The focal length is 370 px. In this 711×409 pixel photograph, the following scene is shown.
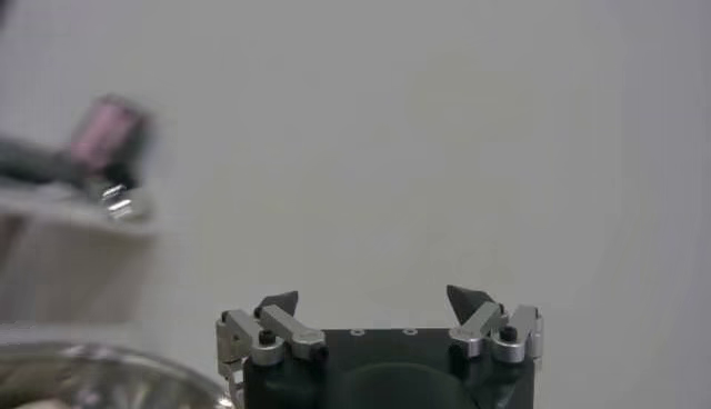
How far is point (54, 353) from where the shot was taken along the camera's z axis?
0.354 m

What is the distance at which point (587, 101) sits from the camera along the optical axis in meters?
0.572

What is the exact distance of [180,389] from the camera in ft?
1.271

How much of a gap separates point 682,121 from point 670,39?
140 mm

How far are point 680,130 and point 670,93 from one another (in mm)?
60

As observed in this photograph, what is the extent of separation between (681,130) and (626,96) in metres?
0.087

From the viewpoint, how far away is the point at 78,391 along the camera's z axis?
14.22 inches

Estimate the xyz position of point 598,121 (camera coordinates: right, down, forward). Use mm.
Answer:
(364, -133, 557)

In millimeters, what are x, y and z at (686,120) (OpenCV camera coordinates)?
(465, -126, 521)

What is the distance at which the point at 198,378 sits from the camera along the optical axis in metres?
0.391

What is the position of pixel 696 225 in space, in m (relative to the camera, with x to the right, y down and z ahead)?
(0.443, 0.021, 0.482)

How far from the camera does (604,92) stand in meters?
0.567

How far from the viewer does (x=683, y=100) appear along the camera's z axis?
52.9 centimetres

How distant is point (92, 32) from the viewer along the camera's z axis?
1079 millimetres

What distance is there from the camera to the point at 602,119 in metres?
0.556
